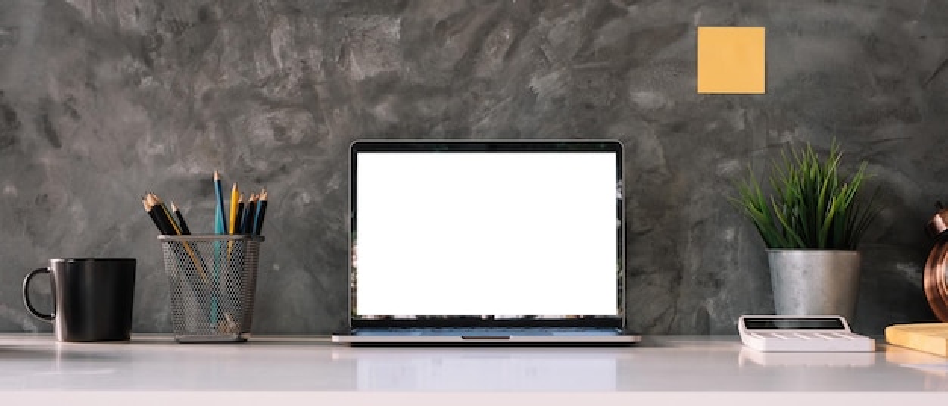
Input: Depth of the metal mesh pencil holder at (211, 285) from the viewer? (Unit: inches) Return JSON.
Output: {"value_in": 68.9}
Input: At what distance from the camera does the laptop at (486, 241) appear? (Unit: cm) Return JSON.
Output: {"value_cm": 178.4}
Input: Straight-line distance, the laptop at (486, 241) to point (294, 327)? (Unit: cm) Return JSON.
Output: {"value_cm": 25.7}
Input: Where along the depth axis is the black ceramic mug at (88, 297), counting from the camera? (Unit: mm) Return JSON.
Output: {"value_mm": 1749}
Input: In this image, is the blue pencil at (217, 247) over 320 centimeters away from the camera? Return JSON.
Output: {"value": false}
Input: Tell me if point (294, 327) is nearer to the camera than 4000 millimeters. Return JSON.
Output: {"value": true}
